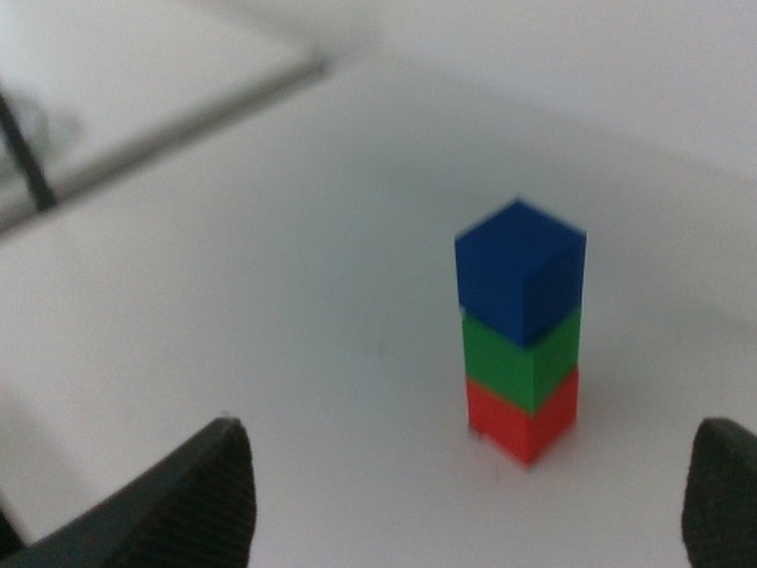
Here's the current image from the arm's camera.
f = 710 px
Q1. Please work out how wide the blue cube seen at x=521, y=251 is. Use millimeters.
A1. 75 millimetres.

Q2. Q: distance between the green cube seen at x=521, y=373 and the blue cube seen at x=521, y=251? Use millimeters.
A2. 75 millimetres.

